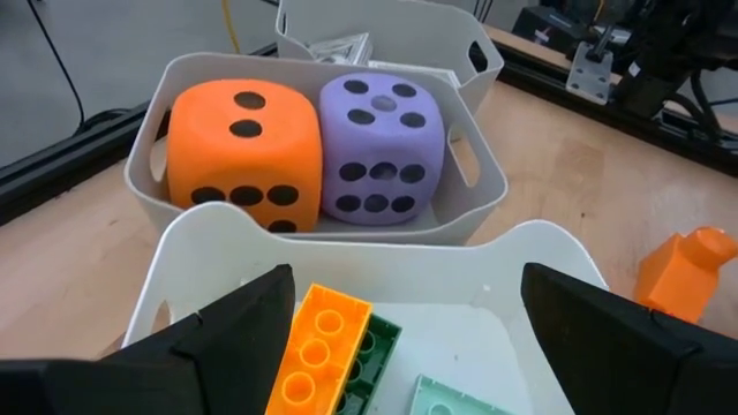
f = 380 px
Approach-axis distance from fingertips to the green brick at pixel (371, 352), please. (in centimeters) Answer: 5.5
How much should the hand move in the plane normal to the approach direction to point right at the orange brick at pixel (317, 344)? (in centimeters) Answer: left 3.3, then down 5.3
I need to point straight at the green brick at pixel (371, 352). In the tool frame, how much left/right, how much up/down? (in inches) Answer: left 0.4, then down 2.9
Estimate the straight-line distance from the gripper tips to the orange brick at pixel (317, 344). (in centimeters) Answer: 7.1
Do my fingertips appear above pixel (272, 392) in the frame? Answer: yes
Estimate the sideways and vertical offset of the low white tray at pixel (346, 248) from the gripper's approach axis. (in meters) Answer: left 0.023, then down 0.028
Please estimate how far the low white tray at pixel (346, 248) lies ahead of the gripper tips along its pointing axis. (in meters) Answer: 0.077
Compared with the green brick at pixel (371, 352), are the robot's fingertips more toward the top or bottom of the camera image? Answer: top
